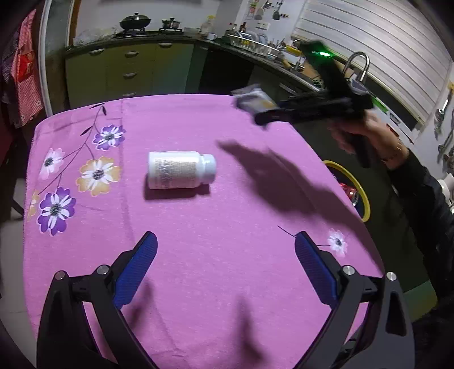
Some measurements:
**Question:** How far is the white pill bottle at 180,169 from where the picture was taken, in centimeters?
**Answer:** About 20.0 cm from the camera.

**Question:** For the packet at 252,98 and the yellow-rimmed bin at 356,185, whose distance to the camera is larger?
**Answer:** Probably the yellow-rimmed bin.

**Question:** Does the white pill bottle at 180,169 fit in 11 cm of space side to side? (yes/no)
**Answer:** Yes.

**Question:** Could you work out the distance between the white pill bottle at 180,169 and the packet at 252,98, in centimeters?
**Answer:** About 15.8 cm apart.

